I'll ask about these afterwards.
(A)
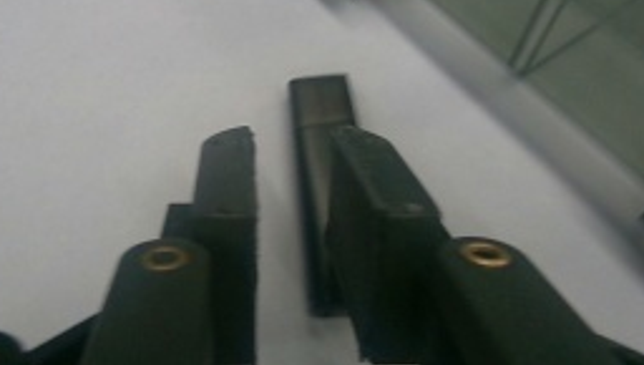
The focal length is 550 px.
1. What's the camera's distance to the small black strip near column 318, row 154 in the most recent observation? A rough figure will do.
12 centimetres.
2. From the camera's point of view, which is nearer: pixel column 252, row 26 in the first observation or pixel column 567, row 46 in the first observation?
Pixel column 567, row 46 in the first observation.
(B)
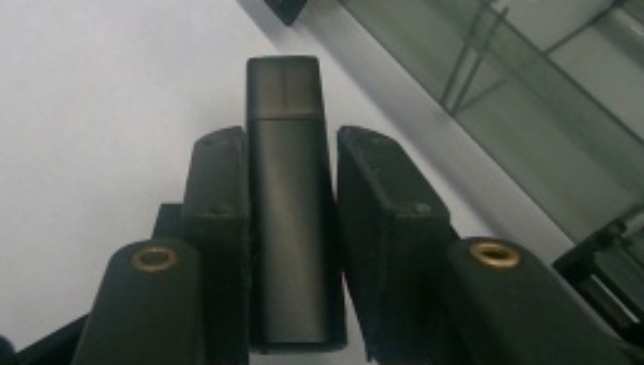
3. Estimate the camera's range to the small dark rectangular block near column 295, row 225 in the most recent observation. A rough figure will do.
10 centimetres.
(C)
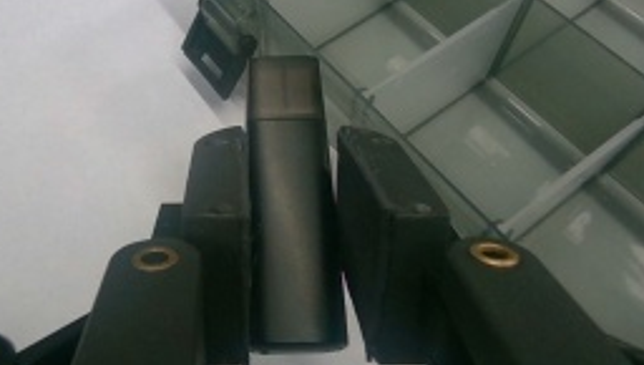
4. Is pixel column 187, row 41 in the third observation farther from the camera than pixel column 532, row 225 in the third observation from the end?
Yes.
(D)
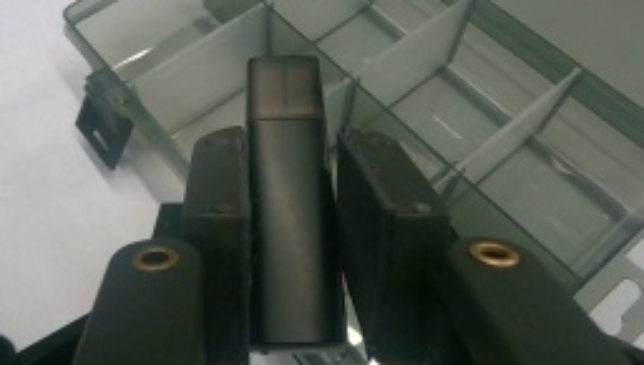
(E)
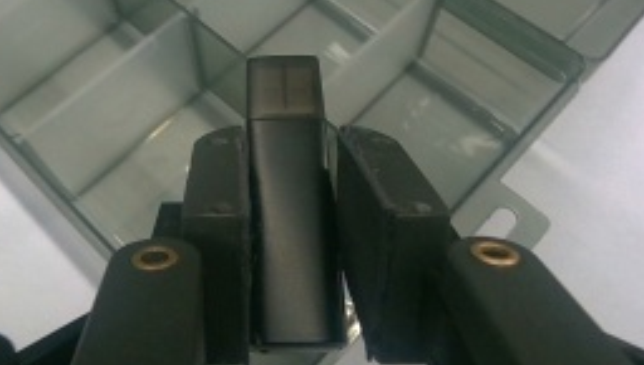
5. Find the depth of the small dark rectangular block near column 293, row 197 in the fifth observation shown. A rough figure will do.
11 centimetres.
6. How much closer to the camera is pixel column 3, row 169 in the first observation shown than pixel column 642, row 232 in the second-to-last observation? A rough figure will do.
4 centimetres.
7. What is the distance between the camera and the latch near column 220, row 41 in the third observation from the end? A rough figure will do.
18 centimetres.
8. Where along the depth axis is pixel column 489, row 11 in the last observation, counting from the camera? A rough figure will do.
17 centimetres.
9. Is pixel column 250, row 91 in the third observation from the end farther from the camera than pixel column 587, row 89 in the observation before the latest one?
No.
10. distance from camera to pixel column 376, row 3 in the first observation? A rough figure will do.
16 centimetres.
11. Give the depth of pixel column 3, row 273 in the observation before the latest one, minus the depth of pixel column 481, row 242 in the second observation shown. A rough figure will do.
12 centimetres.
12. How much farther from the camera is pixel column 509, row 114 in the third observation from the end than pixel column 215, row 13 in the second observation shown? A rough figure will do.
3 centimetres.
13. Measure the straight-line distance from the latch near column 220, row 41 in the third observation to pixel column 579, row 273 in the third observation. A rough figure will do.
13 centimetres.
